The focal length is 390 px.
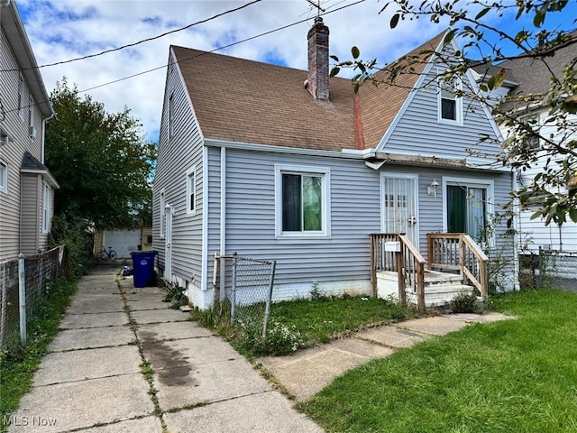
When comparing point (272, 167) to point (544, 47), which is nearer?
point (544, 47)

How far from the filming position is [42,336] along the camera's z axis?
5.53 m

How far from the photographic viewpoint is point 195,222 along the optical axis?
835cm

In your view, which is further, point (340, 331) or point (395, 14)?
point (340, 331)

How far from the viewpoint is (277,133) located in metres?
8.57

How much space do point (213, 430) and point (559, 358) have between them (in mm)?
3745

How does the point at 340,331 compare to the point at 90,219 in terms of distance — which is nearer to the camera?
the point at 340,331

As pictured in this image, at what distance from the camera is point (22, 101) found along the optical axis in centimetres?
1123

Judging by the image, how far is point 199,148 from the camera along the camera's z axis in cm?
796

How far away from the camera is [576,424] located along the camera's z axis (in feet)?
9.53

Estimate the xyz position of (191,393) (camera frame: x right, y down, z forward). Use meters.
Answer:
(-0.96, 1.76, 3.89)

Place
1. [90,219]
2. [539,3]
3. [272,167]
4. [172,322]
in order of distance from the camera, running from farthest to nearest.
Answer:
[90,219]
[272,167]
[172,322]
[539,3]

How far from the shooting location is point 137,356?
5020mm

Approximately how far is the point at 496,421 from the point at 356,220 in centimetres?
617

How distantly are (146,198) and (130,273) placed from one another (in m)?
13.6

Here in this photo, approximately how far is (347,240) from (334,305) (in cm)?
167

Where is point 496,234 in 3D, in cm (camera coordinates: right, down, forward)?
(553, 47, 1042)

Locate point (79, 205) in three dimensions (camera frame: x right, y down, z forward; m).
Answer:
(-10.03, -0.54, 18.81)

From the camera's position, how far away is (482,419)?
306 centimetres

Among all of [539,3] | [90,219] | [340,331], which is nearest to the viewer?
[539,3]

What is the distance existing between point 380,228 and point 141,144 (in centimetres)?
2354

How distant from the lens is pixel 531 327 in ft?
18.6

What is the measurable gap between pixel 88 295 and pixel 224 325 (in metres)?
5.24
